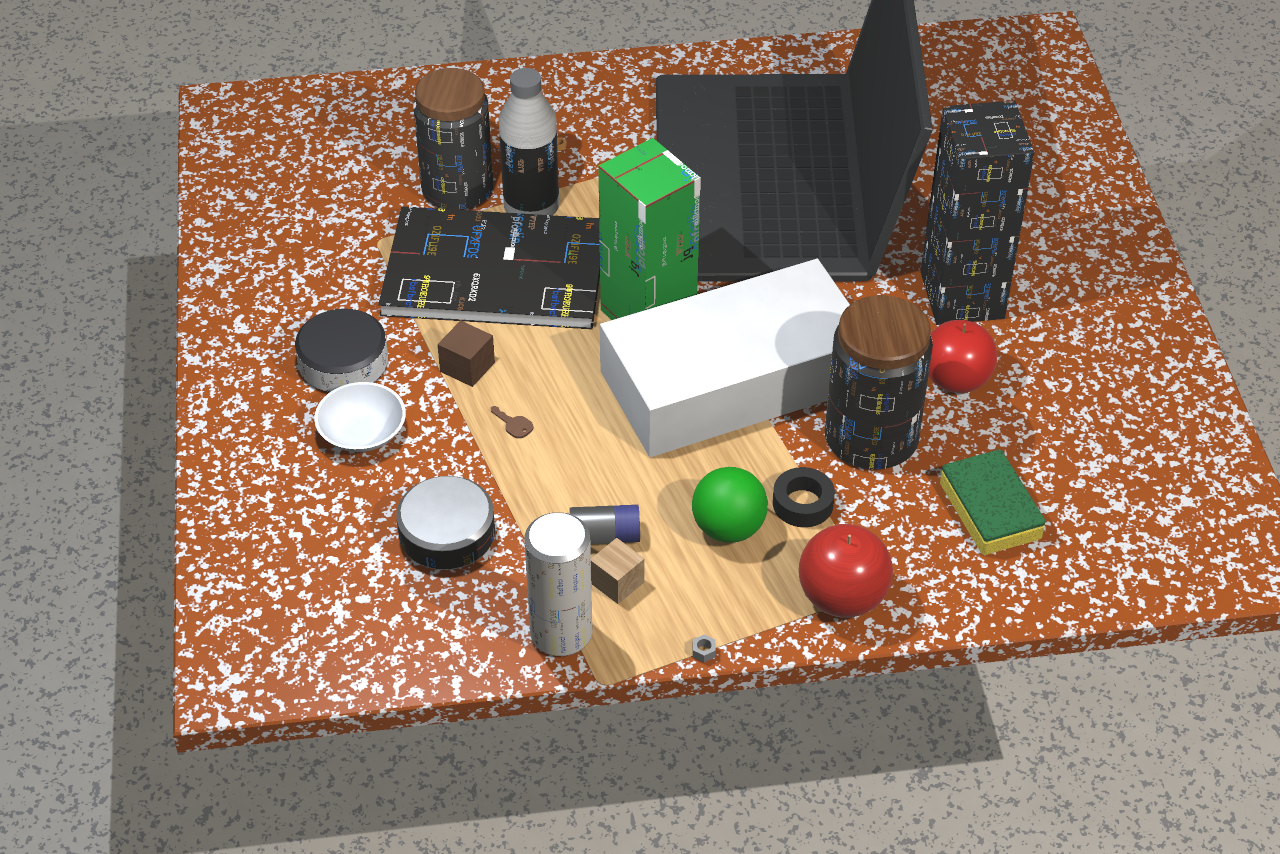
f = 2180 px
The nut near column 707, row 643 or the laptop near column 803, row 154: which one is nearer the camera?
the nut
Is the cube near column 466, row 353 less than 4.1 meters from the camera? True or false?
true
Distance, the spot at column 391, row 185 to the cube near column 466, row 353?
0.29 meters
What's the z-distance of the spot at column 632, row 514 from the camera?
1.90 meters
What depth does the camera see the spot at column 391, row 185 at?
2.24 meters
